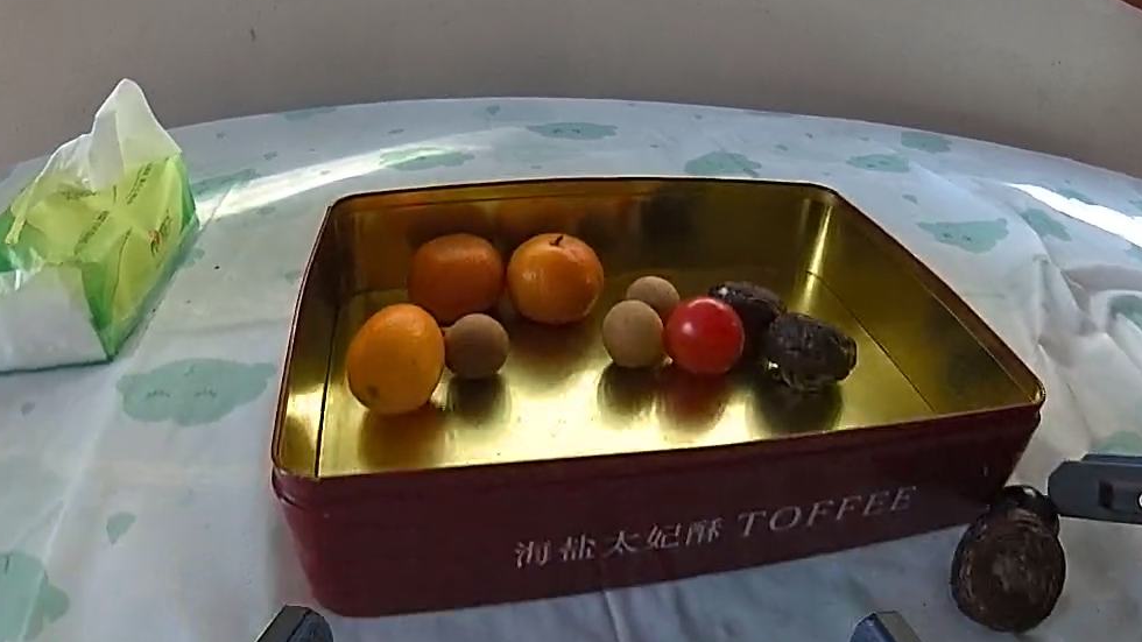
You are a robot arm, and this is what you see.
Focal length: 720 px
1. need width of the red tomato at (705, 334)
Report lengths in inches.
Just about 1.3 inches.
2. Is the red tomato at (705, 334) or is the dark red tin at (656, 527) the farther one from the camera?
The red tomato is deeper.
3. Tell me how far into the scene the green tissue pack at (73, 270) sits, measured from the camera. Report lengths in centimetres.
That's 24.2 centimetres.
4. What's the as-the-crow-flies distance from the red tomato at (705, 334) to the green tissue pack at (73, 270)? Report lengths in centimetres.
The distance is about 26.5 centimetres.
